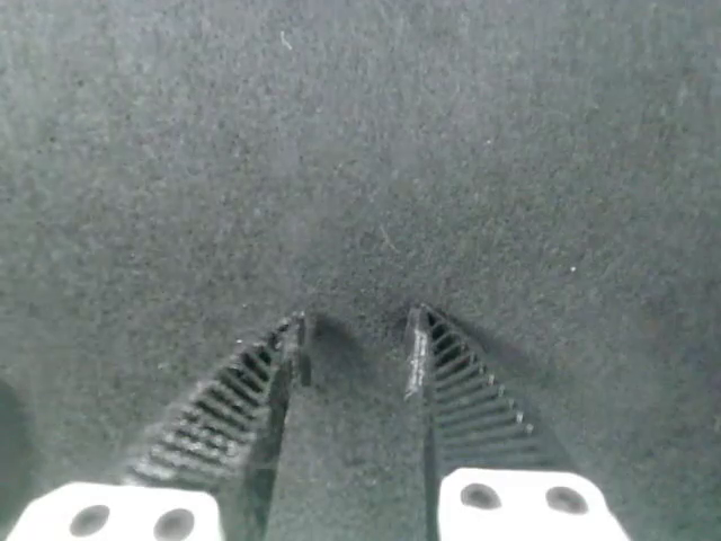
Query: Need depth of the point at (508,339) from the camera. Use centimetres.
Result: 12.5
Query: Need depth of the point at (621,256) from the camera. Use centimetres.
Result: 11.9
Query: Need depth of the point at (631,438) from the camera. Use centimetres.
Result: 12.8
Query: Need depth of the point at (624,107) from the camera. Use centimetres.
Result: 11.2
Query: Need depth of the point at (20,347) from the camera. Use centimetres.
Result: 13.9
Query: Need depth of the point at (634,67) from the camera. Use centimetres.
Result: 11.0
